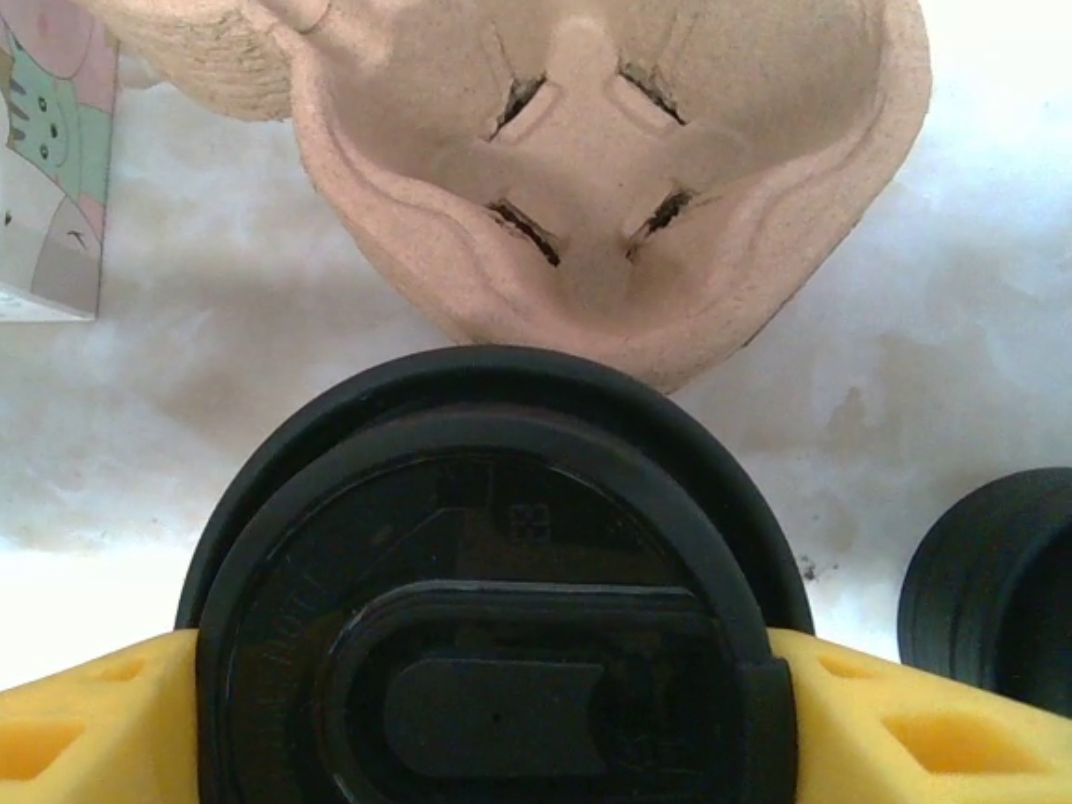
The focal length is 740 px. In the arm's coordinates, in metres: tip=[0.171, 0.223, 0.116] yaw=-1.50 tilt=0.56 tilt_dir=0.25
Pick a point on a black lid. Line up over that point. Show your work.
Black lid: at (486, 633)
Where the gripper would land: (481, 675)
Gap right in the image ≈ 0.003 m
Gap up in the image ≈ 0.008 m
Image right, in the arm's axes = (cos(yaw), sin(yaw)) = (cos(-1.50), sin(-1.50)) = (0.071, -0.997)
Image up, in the arm's axes = (-sin(yaw), cos(yaw)) = (0.997, 0.071)
Move = gap right · image right + gap up · image up = 0.003 · (0.071, -0.997) + 0.008 · (0.997, 0.071) = (0.008, -0.002) m
Goal = tip + move = (0.171, 0.223) + (0.008, -0.002) = (0.179, 0.221) m
Distance to move = √(0.008² + (-0.002)²) = 0.008 m
Lined up already (within 0.02 m)? 0.008 < 0.02, so yes
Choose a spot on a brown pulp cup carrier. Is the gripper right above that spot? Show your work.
Brown pulp cup carrier: at (607, 149)
Where the gripper would land: (481, 675)
Gap right in the image ≈ 0.024 m
Gap up in the image ≈ 0.101 m
Image right, in the arm's axes = (cos(yaw), sin(yaw)) = (cos(-1.50), sin(-1.50)) = (0.071, -0.997)
Image up, in the arm's axes = (-sin(yaw), cos(yaw)) = (0.997, 0.071)
Move = gap right · image right + gap up · image up = 0.024 · (0.071, -0.997) + 0.101 · (0.997, 0.071) = (0.102, -0.017) m
Goal = tip + move = (0.171, 0.223) + (0.102, -0.017) = (0.273, 0.206) m
Distance to move = √(0.102² + (-0.017)²) = 0.103 m
Lined up (within 0.02 m)? 0.103 ≥ 0.02, so no
